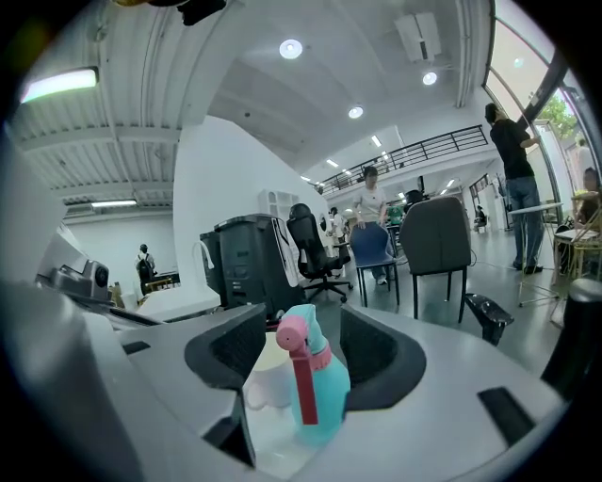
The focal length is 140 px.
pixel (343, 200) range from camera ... 606.2 cm
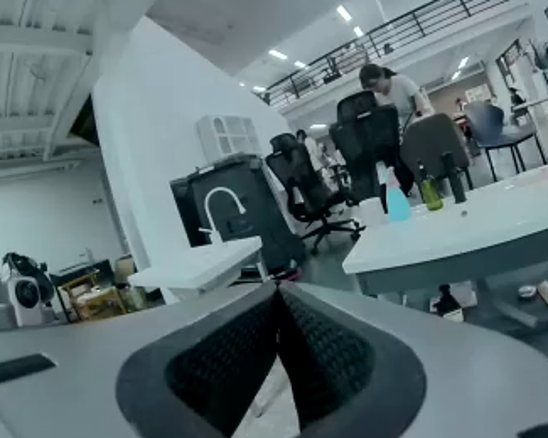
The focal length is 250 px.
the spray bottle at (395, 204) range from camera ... 85.8 cm
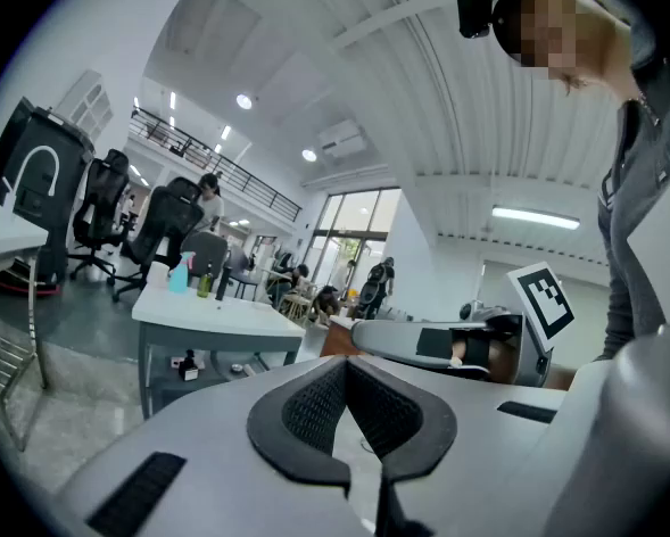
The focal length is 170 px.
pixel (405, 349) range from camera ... 10.8 cm
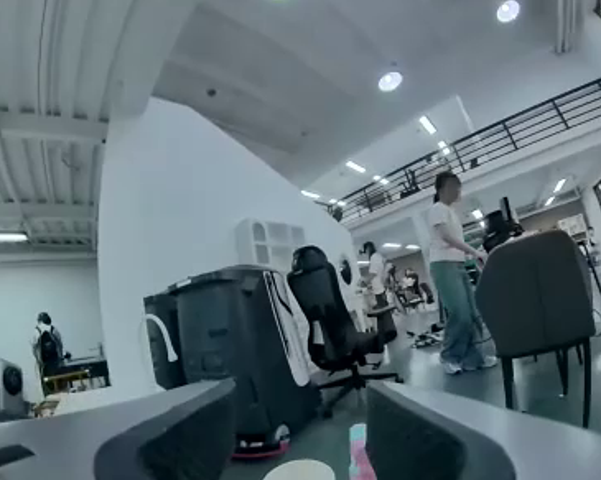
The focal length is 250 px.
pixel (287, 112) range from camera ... 624.8 cm
